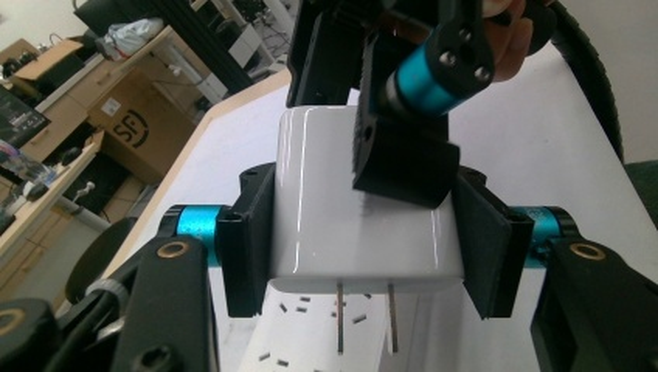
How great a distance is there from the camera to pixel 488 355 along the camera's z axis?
161 millimetres

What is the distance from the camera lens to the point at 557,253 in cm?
6.7

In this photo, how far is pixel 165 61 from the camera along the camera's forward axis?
2822mm

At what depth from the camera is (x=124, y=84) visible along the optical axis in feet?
8.506

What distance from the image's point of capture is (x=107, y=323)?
6.1 cm

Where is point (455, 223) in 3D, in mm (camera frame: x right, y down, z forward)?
(34, 10, 90)

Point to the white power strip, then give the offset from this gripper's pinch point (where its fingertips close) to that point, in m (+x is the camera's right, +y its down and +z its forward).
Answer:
[326,332], offset (-0.011, 0.071, 0.066)

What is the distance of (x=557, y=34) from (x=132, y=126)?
2.896 metres

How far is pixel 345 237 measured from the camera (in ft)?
0.278

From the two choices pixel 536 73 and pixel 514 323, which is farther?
pixel 536 73

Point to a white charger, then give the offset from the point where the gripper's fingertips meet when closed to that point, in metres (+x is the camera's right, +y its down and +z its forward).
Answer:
[360,206], offset (-0.001, -0.002, -0.025)

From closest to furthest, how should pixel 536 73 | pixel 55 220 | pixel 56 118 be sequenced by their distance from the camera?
pixel 536 73 < pixel 55 220 < pixel 56 118

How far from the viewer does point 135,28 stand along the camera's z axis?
2.356m

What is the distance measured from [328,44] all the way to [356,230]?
0.106m

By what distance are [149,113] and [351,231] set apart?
3054 mm

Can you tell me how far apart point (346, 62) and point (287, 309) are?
14.4 cm

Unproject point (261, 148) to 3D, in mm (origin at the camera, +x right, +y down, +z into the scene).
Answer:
(-87, -49, 431)

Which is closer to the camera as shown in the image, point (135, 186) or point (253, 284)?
point (253, 284)

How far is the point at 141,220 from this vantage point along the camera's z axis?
0.518 m
